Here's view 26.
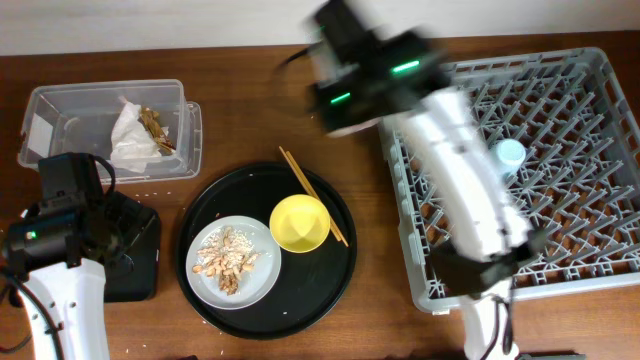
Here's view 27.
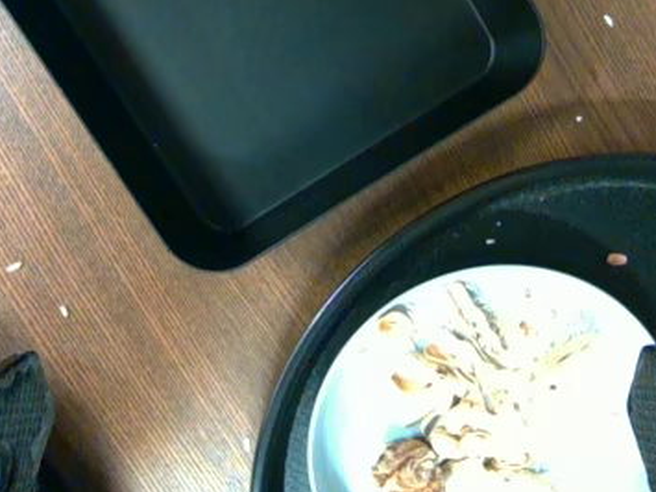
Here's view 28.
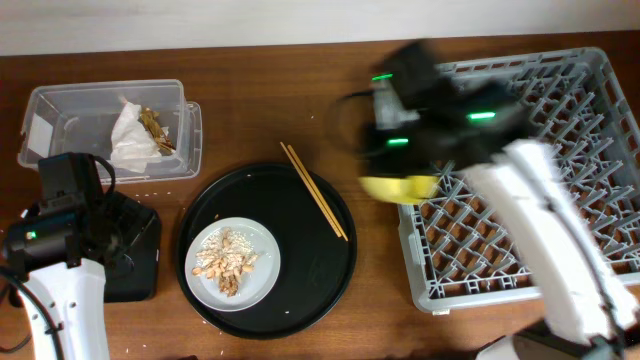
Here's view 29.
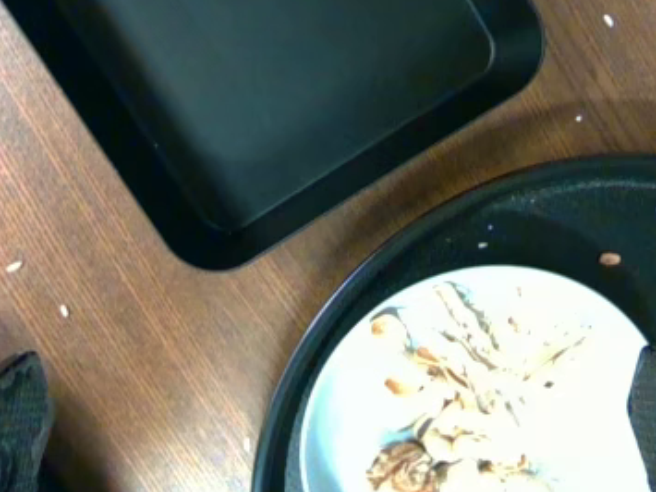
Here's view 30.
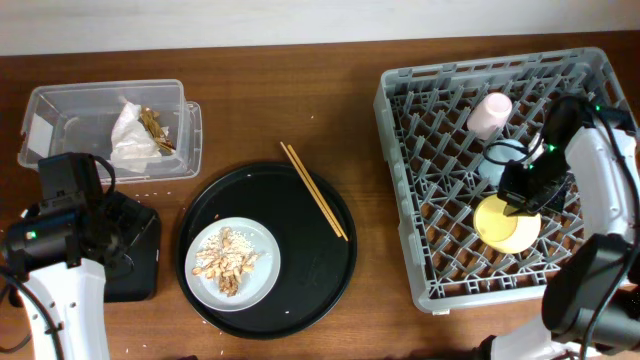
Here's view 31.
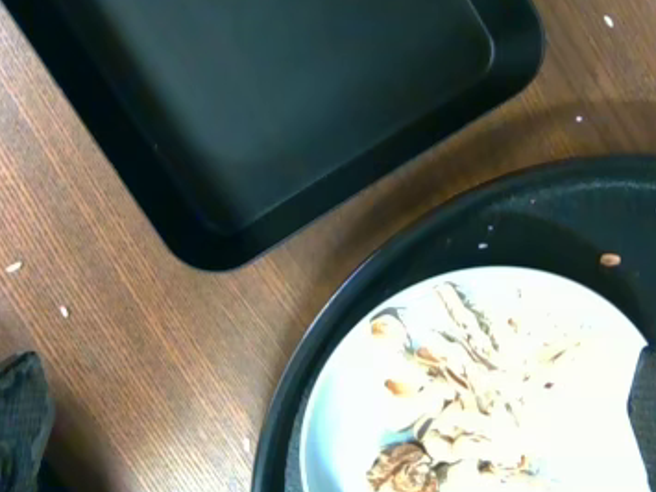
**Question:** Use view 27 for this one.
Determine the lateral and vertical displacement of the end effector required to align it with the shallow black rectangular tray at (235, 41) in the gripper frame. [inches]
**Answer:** The move is 2.1 inches to the left and 0.0 inches up.

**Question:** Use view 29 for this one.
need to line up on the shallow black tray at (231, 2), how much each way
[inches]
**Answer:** 2.1 inches to the left and 0.7 inches up should do it.

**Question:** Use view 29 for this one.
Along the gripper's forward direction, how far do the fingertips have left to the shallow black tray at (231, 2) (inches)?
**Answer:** 8.7 inches in the pointing direction.

